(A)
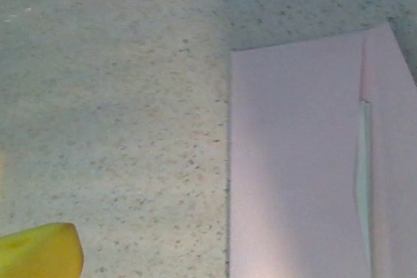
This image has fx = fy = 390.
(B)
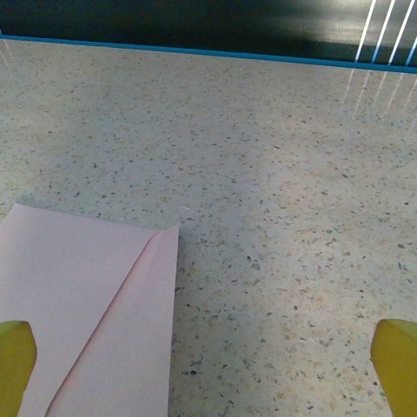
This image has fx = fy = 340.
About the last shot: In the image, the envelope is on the left.
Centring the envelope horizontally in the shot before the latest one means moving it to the left.
